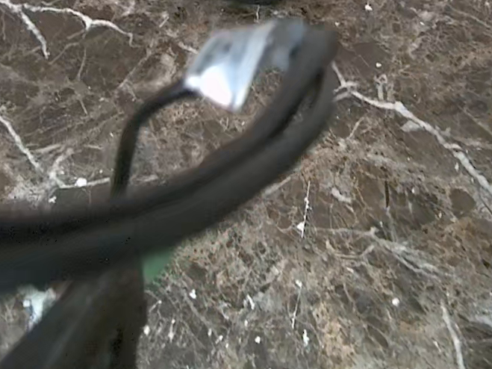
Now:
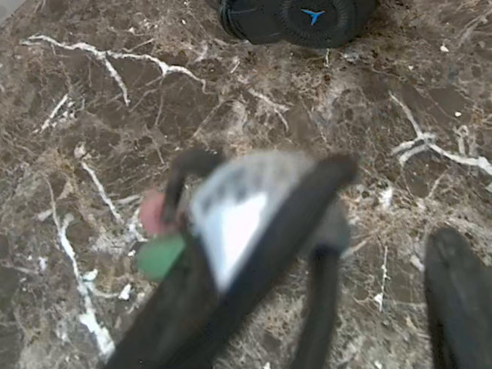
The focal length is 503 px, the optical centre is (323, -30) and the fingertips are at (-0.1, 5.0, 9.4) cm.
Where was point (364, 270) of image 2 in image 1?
[288, 202]
